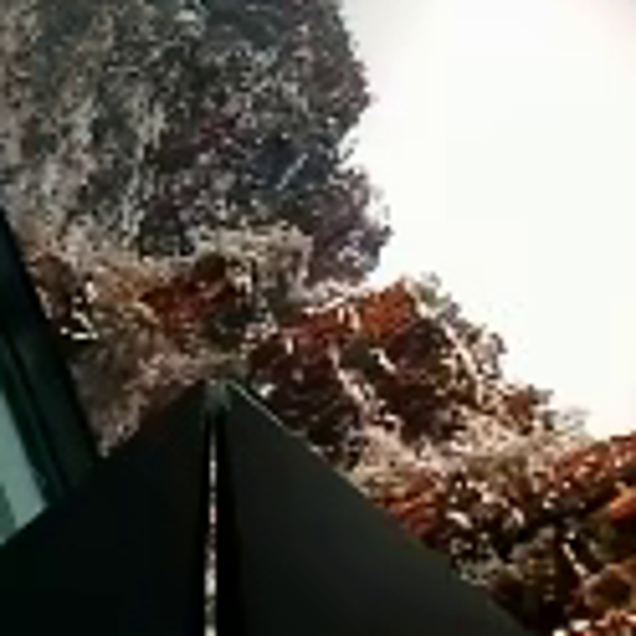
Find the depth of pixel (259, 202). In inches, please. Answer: The depth is 19.2 in.
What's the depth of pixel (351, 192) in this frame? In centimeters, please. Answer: The camera is 47.9 cm from pixel (351, 192).
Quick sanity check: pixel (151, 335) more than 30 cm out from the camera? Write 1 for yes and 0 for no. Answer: 1
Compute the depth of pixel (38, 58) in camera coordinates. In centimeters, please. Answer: Maybe 52.9 cm.
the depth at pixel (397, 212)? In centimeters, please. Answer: It's about 47.2 cm away.
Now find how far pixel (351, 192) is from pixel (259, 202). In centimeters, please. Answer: About 3.9 cm.
